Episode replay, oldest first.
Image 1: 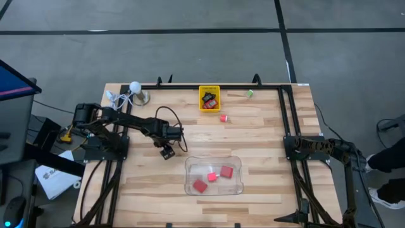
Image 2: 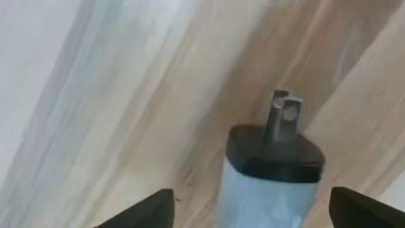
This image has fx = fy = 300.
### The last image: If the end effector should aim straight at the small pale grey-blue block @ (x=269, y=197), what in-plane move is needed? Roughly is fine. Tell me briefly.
Roughly 3 mm right and 8 mm up.

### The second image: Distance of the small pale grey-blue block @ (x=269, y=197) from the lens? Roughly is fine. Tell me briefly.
Estimated at 95 mm.

